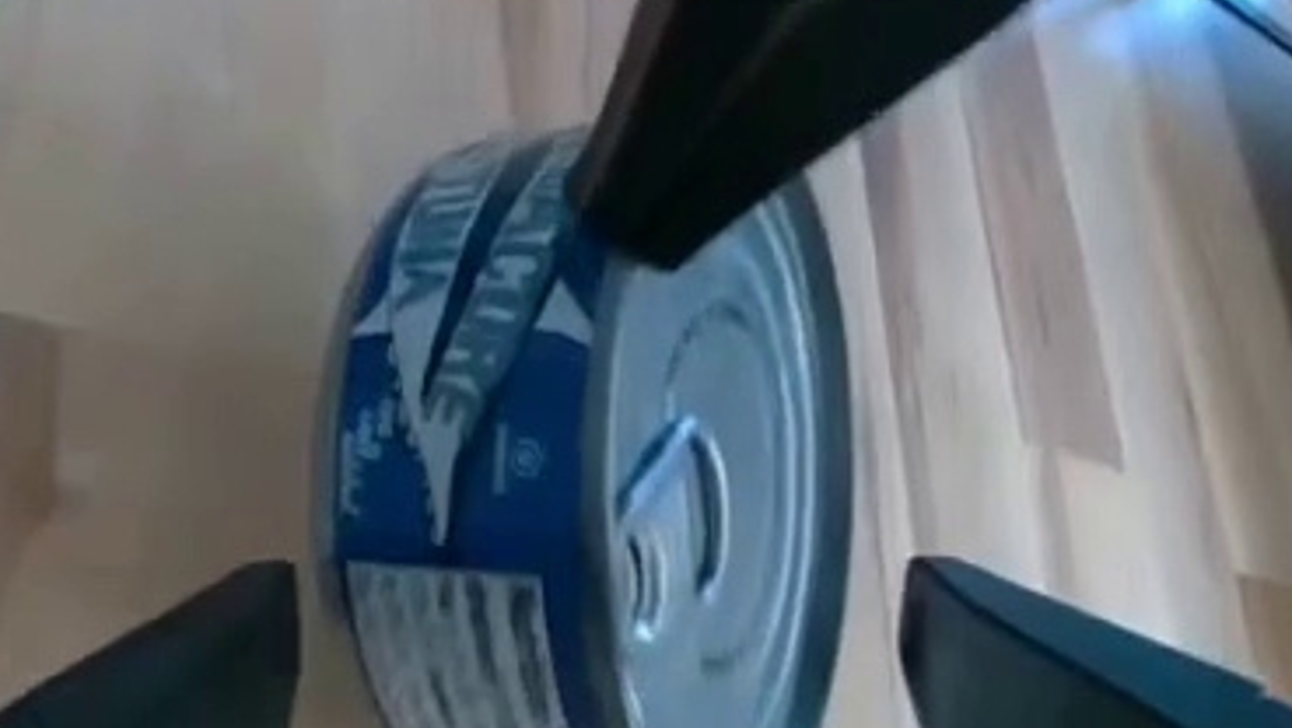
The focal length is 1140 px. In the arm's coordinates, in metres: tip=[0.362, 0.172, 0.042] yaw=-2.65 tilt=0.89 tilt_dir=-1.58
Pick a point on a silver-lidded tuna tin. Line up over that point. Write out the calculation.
Silver-lidded tuna tin: at (582, 463)
Going straight down, the gripper lands at: (614, 605)
Error right in the image ≈ -0.012 m
Error up in the image ≈ 0.007 m
Image right, in the arm's axes = (cos(yaw), sin(yaw)) = (cos(-2.65), sin(-2.65)) = (-0.882, -0.472)
Image up, in the arm's axes = (-sin(yaw), cos(yaw)) = (0.472, -0.882)
Move = error right × image right + error up × image up = -0.012 × (-0.882, -0.472) + 0.007 × (0.472, -0.882) = (0.014, -0.001) m
Goal = tip + move = (0.362, 0.172) + (0.014, -0.001) = (0.376, 0.171) m
Length of the move = √(0.014² + (-0.001)²) = 0.014 m
Lined up before moving (within 0.02 m)? 0.014 < 0.02, so yes
